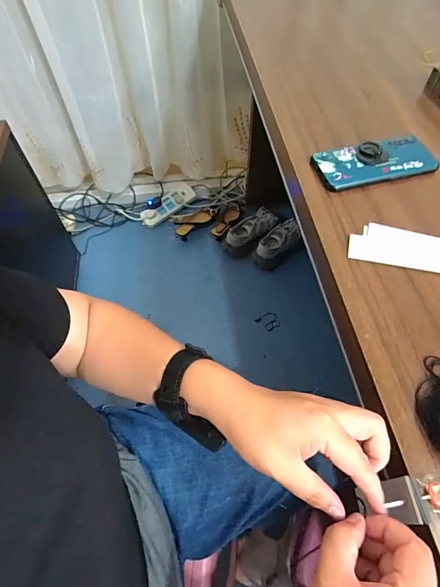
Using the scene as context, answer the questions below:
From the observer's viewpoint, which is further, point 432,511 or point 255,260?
point 255,260

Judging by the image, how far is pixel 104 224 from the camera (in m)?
1.403

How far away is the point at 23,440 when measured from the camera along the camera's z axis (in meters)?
0.202

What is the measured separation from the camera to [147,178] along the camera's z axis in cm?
144.9

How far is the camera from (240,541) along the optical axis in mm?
850

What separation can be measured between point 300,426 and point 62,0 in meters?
1.100

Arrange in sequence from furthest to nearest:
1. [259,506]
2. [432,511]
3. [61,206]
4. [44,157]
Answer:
[61,206] > [44,157] > [259,506] > [432,511]

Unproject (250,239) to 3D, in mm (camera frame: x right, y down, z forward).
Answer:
(114, -198, 1297)

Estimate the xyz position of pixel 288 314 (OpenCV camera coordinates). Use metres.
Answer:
(0.233, 0.073, 1.183)

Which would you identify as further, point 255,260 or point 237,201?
point 237,201

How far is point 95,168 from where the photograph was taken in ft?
3.992

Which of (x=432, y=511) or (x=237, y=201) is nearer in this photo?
(x=432, y=511)

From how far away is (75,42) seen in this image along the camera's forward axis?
951 mm

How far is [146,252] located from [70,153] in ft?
1.405

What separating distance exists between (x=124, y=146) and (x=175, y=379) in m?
1.096

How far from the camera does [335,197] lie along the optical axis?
0.449m

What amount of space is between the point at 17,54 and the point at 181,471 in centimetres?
117.2

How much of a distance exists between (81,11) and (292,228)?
863mm

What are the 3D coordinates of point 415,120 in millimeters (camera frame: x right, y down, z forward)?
(297, -263, 534)

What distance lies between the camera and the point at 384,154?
0.470 metres

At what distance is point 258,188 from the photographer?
4.632 ft

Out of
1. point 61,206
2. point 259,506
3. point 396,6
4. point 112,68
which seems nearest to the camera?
point 259,506

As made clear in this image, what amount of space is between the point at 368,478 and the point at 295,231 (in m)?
1.117
